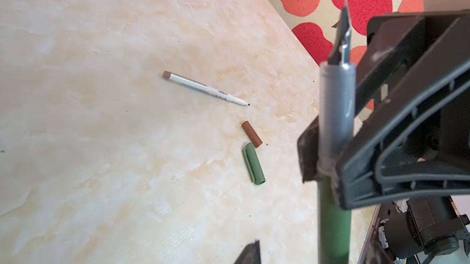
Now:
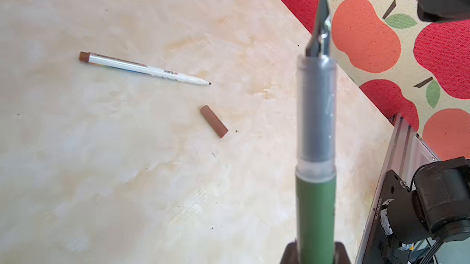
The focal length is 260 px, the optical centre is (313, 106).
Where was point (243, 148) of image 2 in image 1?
[272, 158]
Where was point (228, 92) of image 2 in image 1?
[261, 113]
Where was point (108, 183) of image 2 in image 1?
[181, 168]
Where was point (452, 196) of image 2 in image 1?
[435, 216]
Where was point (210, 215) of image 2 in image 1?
[248, 205]
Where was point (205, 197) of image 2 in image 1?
[245, 191]
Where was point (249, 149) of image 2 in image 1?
[276, 159]
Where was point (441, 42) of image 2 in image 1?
hidden
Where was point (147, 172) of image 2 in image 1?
[206, 166]
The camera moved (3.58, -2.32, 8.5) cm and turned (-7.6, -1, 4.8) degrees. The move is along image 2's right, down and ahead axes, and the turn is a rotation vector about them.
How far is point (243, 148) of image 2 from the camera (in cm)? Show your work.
In image 1: (272, 158)
Lens distortion: small
With the camera's turn undone = (272, 158) rotated by (7.6, 1, -4.8) degrees = (280, 126)
Parallax in x = 280 − 243 = 37 px
Pixels from centre = 280 − 313 = -33 px
Depth = (focal length × move right − pixels from centre × move ahead) / parallax = (260 × 3.58 − (-33) × 8.5) / 37 = (930.8 − (-280.5)) / 37 = 1211.3 / 37 = 32.7 cm
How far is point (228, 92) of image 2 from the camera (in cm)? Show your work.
In image 1: (261, 113)
Lens distortion: small
With the camera's turn undone = (261, 113) rotated by (7.6, 1, -4.8) degrees = (265, 83)
Parallax in x = 265 − 228 = 37 px
Pixels from centre = 265 − 313 = -48 px
Depth = (focal length × move right − pixels from centre × move ahead) / parallax = (260 × 3.58 − (-48) × 8.5) / 37 = (930.8 − (-408)) / 37 = 1338.8 / 37 = 36.2 cm
